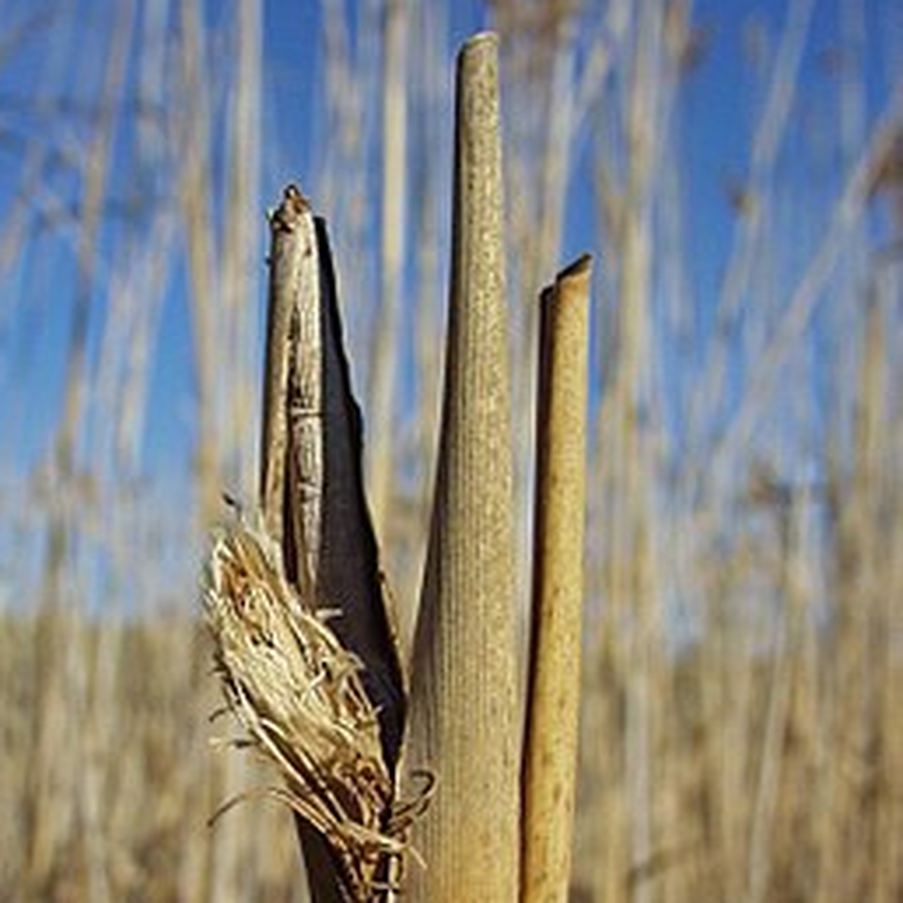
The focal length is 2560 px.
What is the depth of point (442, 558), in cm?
14.3
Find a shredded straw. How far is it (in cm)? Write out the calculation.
Location: (306, 712)
Edge pixels: (222, 533), (386, 887)
Size in pixels = √((386 − 222)² + (887 − 533)²) = 390 px
Real size ≈ 2.3 cm
Distance = focal length × real size ÷ size in pixels = 2560 × 2.3 ÷ 390 = 15.1 cm
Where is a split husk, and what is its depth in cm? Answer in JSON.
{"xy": [428, 803], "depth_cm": 14.4}
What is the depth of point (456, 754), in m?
0.143
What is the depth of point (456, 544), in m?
0.142
